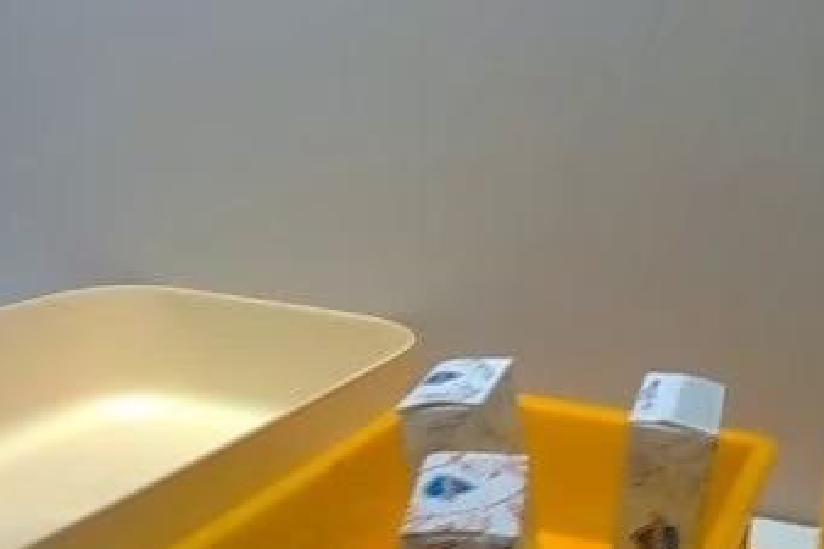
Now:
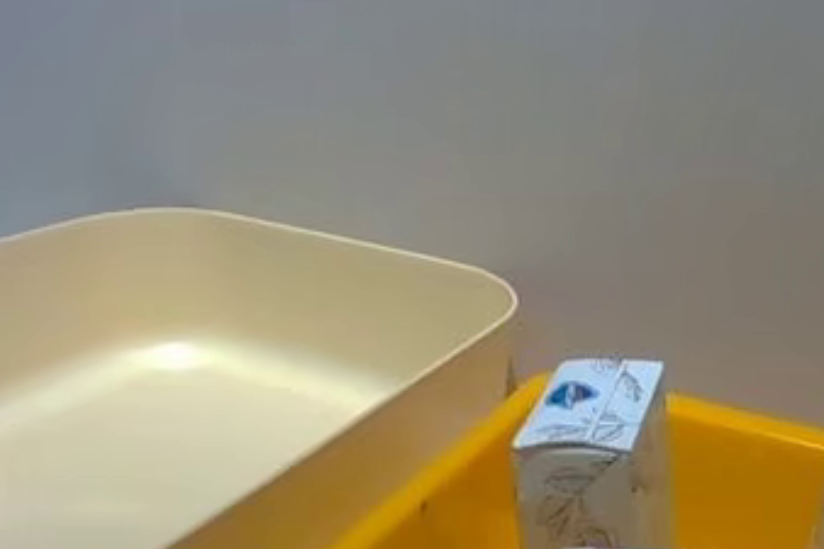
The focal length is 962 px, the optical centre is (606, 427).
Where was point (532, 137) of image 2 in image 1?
[422, 214]
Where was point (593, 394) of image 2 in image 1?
[458, 376]
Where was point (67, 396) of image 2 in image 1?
[42, 439]
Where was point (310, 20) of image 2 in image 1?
[245, 132]
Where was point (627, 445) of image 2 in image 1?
[480, 401]
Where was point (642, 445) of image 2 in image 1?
[492, 404]
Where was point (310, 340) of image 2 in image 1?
[248, 388]
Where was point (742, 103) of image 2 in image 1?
[575, 180]
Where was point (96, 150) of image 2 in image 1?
[64, 242]
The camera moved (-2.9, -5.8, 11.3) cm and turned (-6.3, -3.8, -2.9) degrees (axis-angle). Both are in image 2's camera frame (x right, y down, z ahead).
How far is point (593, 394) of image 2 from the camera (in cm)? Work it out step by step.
In image 1: (458, 376)
Lens distortion: small
Without the rotation = (458, 376) rotated by (6.3, 3.8, 2.9) degrees = (527, 264)
Shift in y = 264 − 394 = -130 px
Pixels from centre = 264 − 427 = -163 px
Depth = (focal length × move down − pixels from centre × move ahead) ÷ shift = (962 × (-5.8) − (-163) × 11.3) ÷ (-130) = (-5579.6 − (-1841.9)) ÷ (-130) = -3737.7 ÷ (-130) = 28.8 cm
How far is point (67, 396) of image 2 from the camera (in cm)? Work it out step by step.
In image 1: (42, 439)
Lens distortion: small
Without the rotation = (42, 439) rotated by (6.3, 3.8, 2.9) degrees = (124, 308)
Shift in y = 308 − 396 = -88 px
Pixels from centre = 308 − 427 = -119 px
Depth = (focal length × move down − pixels from centre × move ahead) ÷ shift = (962 × (-5.8) − (-119) × 11.3) ÷ (-88) = (-5579.6 − (-1344.7)) ÷ (-88) = -4234.9 ÷ (-88) = 48.1 cm
